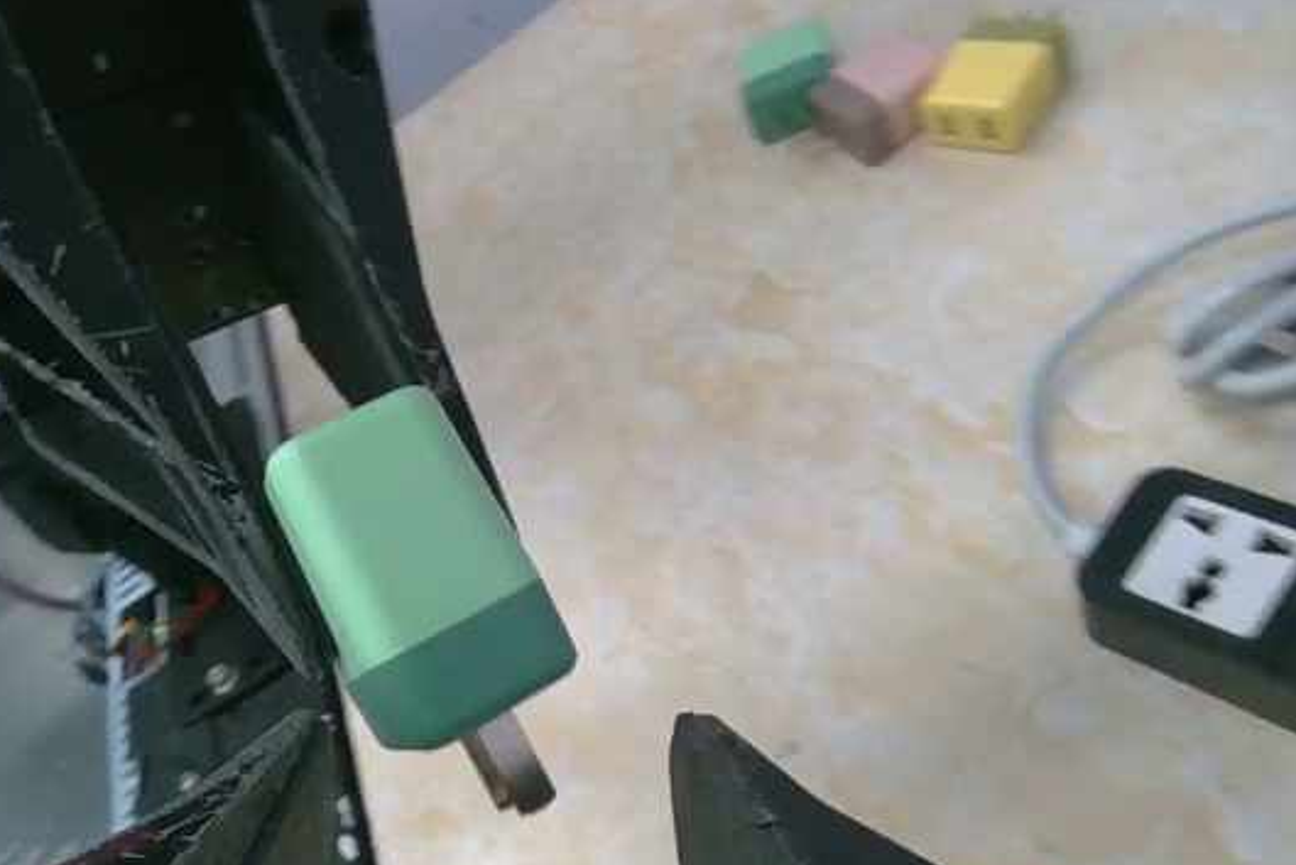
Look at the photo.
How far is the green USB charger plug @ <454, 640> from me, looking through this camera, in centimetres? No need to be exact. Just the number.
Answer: 14
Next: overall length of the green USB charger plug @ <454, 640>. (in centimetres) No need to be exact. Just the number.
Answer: 4
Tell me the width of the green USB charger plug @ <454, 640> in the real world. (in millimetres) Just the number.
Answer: 27
